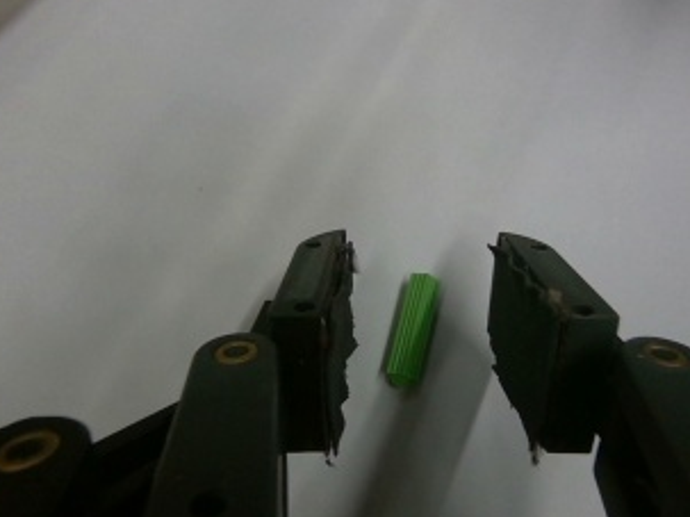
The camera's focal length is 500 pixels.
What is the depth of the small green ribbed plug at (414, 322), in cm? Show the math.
Real size: about 2.6 cm
Opposite edges: (402, 385), (424, 273)
Apparent size = sqrt((424 - 402)^2 + (385 - 273)^2) = 114 px
Distance = focal length * real size / apparent size = 500 * 2.6 / 114 = 11.4 cm
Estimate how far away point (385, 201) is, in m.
0.127
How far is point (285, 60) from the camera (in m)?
0.141
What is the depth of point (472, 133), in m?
0.137
